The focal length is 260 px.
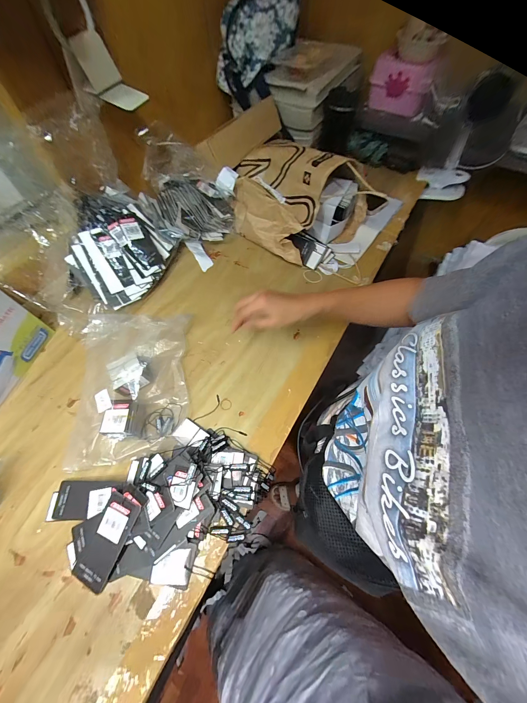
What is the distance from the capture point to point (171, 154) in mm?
566

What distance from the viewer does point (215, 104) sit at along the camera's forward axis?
31.20 inches

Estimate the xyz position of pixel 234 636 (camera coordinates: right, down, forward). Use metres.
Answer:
(-0.085, 0.845, 0.772)

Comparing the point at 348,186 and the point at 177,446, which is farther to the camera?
the point at 348,186

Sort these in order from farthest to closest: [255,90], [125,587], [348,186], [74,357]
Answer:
1. [255,90]
2. [348,186]
3. [74,357]
4. [125,587]

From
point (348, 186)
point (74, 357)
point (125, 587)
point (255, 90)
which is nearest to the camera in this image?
point (125, 587)

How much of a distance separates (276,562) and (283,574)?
4.74 inches

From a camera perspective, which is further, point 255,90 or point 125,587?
point 255,90

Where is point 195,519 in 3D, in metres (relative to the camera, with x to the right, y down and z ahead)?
(-0.091, 0.226, 0.350)

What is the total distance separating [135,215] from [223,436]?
0.484 metres

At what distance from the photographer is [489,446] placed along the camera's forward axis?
17.4 cm

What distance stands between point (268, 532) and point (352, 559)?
90.4 centimetres

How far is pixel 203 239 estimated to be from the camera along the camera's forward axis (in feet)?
2.029

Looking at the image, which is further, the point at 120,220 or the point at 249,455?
the point at 120,220

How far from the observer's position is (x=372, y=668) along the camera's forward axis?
1.349 feet

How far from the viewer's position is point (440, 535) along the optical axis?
172 millimetres

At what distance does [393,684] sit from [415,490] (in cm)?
43.5

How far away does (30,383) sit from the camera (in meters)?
0.474

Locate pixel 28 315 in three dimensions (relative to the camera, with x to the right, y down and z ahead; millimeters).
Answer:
(-416, -63, 460)

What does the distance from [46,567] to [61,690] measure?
0.124 metres

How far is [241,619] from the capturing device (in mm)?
804

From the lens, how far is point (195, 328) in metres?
0.518

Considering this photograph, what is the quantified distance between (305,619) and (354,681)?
0.225 m
